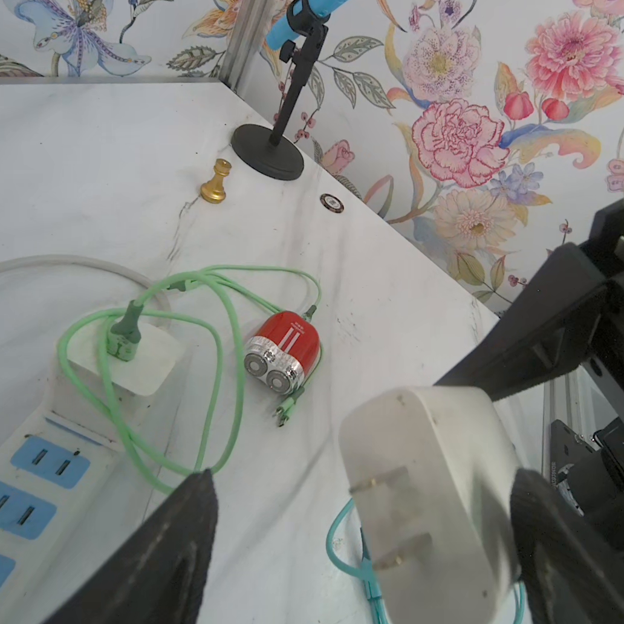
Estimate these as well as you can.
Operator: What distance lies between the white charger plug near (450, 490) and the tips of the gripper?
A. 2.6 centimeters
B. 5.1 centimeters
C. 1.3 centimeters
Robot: A. 2.6 centimeters
